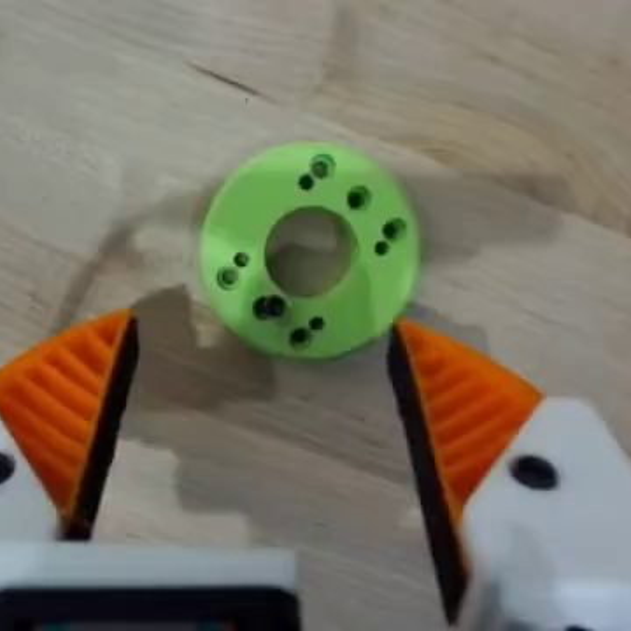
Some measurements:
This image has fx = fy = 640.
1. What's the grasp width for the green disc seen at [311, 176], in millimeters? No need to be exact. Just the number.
86
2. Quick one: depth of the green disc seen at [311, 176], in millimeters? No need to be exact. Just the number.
254
